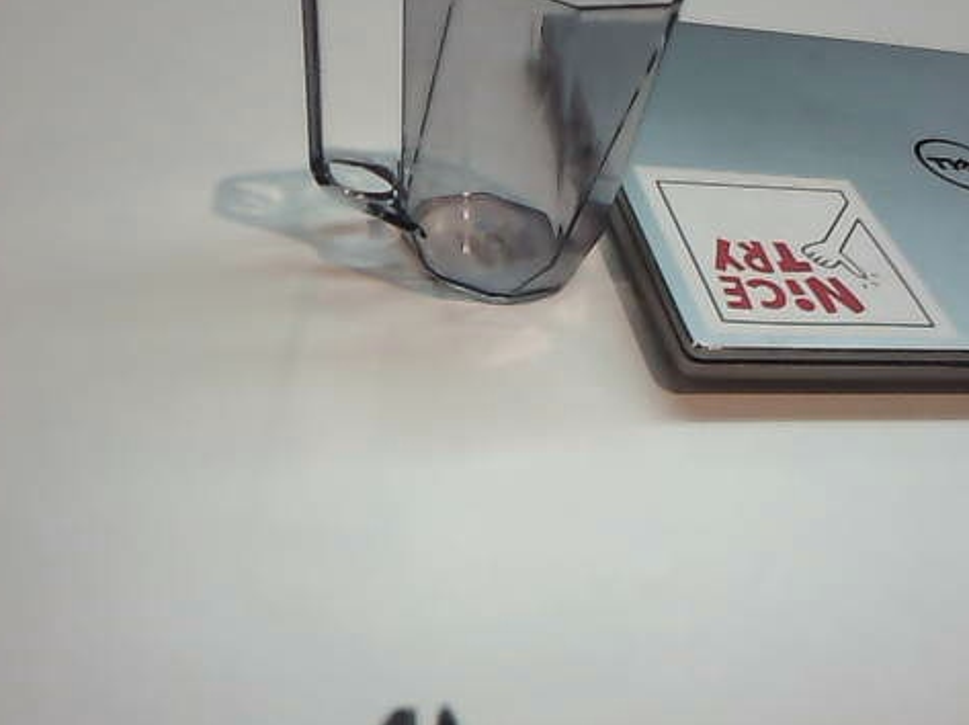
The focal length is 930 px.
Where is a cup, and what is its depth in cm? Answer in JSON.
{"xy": [498, 97], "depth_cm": 25.1}
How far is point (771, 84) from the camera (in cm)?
41.7
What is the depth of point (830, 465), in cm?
27.9
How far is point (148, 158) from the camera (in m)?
0.324
